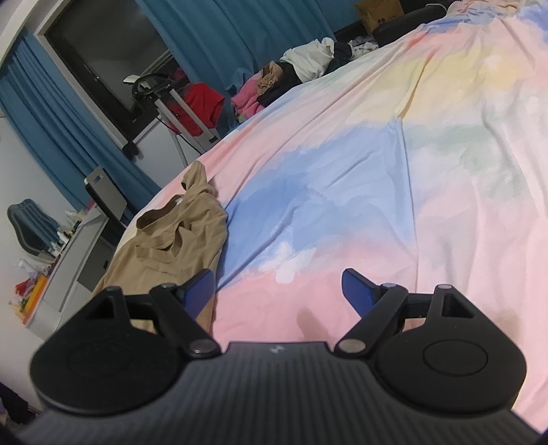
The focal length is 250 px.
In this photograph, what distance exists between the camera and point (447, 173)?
234 millimetres

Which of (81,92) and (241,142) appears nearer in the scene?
(241,142)

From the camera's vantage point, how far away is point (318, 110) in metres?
0.505

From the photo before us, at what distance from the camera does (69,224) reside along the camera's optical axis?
1.445m

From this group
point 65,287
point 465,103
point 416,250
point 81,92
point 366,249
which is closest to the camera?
point 416,250

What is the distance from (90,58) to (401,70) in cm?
213.5

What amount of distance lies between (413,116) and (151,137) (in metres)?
1.777

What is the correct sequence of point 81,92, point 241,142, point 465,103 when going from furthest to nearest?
1. point 81,92
2. point 241,142
3. point 465,103

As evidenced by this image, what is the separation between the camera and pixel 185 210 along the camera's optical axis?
1.453ft

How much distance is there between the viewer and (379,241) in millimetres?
233

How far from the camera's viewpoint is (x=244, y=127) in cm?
63.0

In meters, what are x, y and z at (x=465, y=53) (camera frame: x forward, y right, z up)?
(0.352, 0.403, 0.345)

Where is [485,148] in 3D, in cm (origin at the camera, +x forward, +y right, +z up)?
(21.7, 24.1, 7.7)

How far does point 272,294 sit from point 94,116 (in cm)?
192.4

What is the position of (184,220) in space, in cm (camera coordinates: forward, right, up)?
(44.0, -17.0, -1.2)

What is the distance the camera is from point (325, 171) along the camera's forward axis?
0.367m

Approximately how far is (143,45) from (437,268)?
208.5 cm

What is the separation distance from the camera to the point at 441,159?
25.1cm

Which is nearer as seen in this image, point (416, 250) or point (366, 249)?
point (416, 250)

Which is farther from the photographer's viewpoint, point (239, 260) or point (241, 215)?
point (241, 215)

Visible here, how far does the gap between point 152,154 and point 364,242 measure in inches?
72.52

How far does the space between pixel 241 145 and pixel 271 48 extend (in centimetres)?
122.2

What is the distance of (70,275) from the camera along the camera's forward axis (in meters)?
1.027
